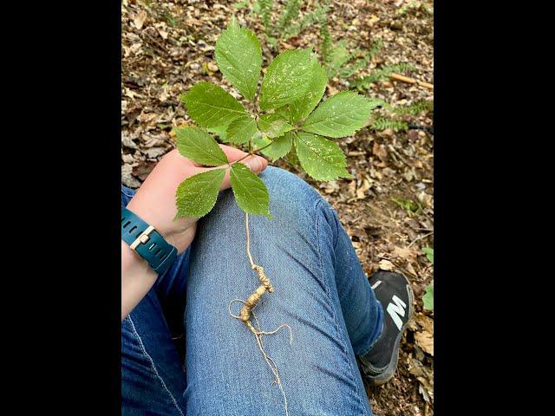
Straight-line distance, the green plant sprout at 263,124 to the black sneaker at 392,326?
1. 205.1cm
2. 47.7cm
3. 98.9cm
2.
